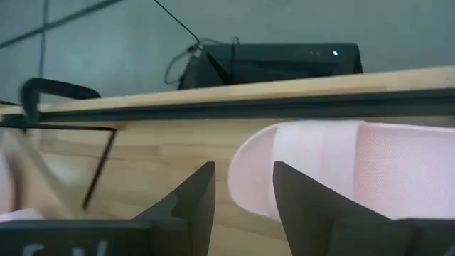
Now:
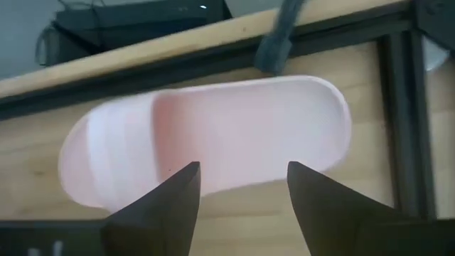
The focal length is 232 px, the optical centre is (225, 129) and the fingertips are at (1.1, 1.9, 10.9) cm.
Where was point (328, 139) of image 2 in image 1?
out of view
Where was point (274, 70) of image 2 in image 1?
out of view
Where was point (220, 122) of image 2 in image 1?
[406, 163]
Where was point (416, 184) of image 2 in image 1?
out of view
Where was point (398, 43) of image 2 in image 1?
out of view
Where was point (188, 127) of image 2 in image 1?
[370, 160]
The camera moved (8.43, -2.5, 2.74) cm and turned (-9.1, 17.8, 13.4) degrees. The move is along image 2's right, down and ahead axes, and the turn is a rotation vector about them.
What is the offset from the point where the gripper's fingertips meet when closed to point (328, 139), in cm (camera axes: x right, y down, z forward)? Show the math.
In image 1: out of view, so can't triangulate
Depth ≈ 17.5 cm
Right of the camera = (x - centre x) × depth / focal length = (328 - 225) × 17.5 / 232 = 7.8 cm
Down from the camera = (y - centre y) × depth / focal length = (139 - 129) × 17.5 / 232 = 0.8 cm
Offset = (right, down, depth) - fingertips = (7.8, 0.8, 17.5) - (1.1, 1.9, 10.9) = (6.7, -1.1, 6.6) cm
Would closing now pinch that exact spot? no
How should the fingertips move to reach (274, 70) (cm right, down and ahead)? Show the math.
In image 1: out of view, so can't triangulate
Depth ≈ 17.8 cm
Right of the camera = (x - centre x) × depth / focal length = (274 - 225) × 17.8 / 232 = 3.8 cm
Down from the camera = (y - centre y) × depth / focal length = (70 - 129) × 17.8 / 232 = -4.5 cm
Offset = (right, down, depth) - fingertips = (3.8, -4.5, 17.8) - (1.1, 1.9, 10.9) = (2.7, -6.4, 6.9) cm
Would closing now pinch that exact spot? no
